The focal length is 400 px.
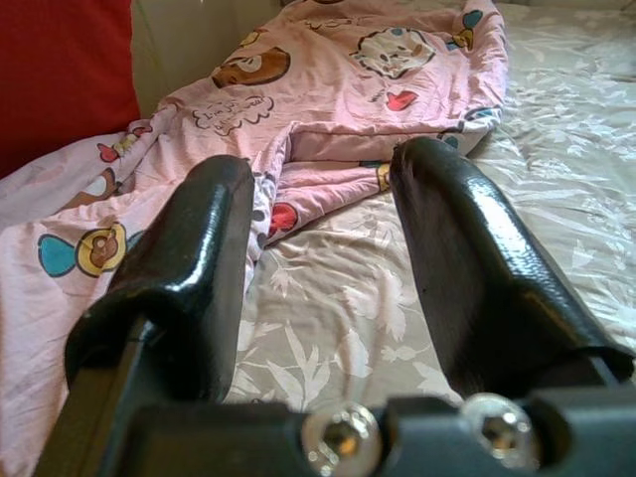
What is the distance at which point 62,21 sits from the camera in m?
0.54

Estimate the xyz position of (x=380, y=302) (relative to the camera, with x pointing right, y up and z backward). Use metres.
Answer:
(0.076, -0.080, -0.476)

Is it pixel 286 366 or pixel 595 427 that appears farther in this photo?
pixel 286 366

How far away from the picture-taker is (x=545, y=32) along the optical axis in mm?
982

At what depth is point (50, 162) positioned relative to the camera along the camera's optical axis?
0.59 m

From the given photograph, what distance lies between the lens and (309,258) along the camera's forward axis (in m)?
0.53

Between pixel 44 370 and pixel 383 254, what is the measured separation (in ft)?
1.30

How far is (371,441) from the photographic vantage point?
0.169ft

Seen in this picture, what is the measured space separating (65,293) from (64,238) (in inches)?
2.65

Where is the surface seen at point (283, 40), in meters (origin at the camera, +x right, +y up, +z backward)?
(-0.078, 0.472, -0.957)

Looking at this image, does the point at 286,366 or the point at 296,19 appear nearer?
the point at 286,366

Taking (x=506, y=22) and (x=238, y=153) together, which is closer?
(x=238, y=153)

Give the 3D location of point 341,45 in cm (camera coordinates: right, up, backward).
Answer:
(5.9, 44.9, -93.3)

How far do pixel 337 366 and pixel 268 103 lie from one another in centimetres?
53.0

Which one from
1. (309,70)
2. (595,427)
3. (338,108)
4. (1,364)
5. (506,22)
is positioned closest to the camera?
(595,427)

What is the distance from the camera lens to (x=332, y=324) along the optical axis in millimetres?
457

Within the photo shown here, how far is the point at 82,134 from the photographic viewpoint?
0.68 meters

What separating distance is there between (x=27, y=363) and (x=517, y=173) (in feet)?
2.28

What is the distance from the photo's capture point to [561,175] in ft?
2.07

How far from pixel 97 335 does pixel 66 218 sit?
0.49 metres

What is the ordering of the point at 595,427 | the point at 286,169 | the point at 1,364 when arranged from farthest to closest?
the point at 286,169 > the point at 1,364 > the point at 595,427

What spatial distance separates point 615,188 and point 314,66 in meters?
0.61

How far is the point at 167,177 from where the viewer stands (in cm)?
61.3
